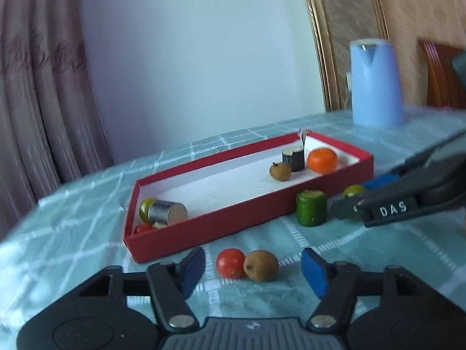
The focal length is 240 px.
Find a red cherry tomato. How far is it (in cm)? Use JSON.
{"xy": [230, 260], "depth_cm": 18.3}
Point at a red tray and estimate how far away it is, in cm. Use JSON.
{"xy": [228, 193], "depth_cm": 33.3}
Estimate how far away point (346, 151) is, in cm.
34.4
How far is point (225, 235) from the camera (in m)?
0.247
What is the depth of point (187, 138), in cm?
123.1
